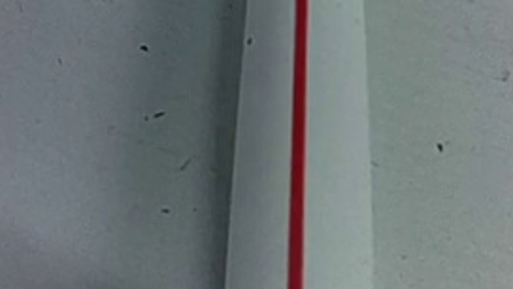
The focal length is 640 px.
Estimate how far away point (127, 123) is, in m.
0.13
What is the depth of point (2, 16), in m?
0.15
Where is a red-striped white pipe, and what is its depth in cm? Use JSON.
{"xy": [300, 255], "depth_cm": 10.8}
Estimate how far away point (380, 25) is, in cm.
14.2
